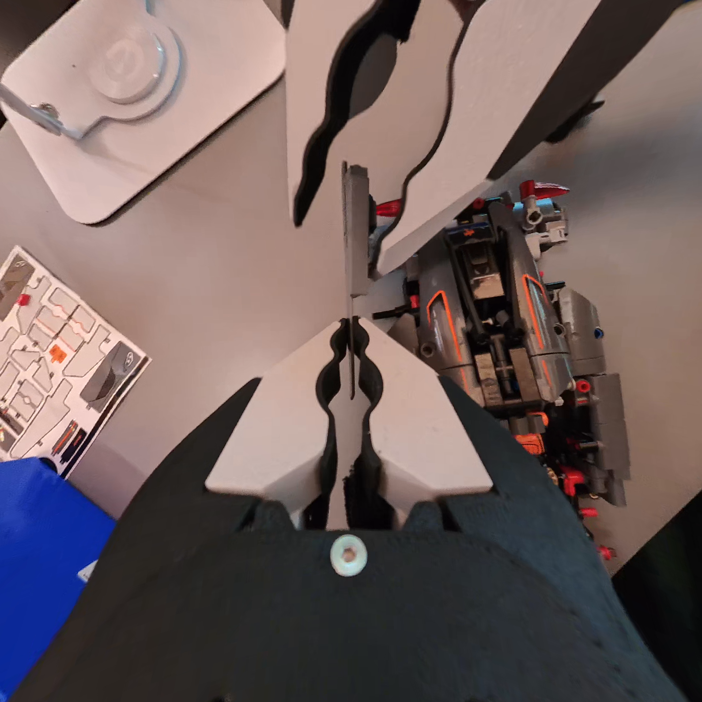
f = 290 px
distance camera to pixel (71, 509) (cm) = 22.0
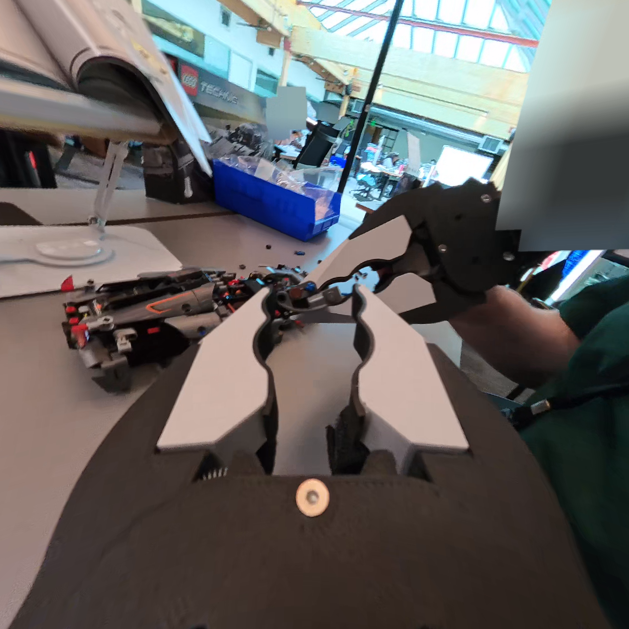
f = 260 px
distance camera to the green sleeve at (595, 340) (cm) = 21.9
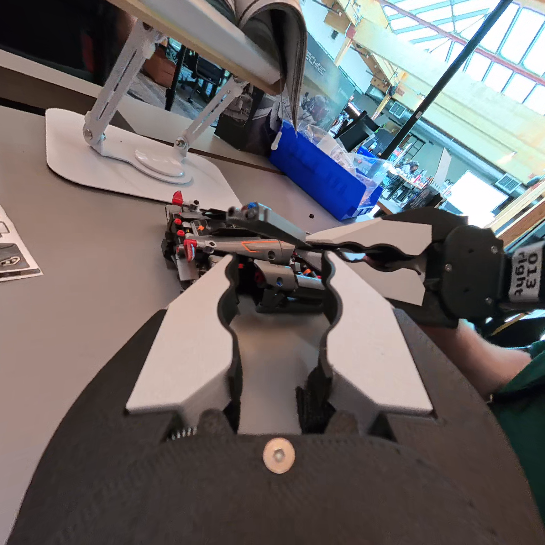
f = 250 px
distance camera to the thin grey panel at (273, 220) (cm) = 13.8
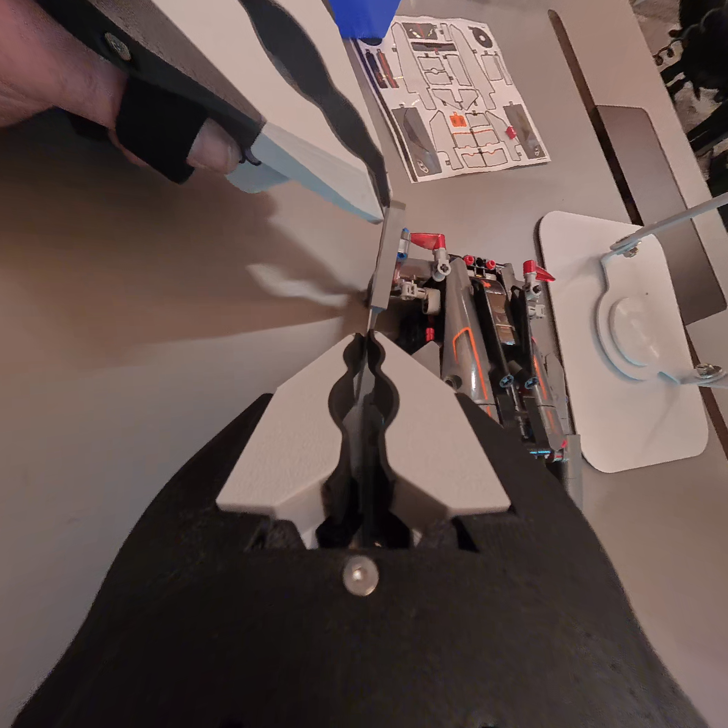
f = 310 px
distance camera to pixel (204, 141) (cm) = 11.3
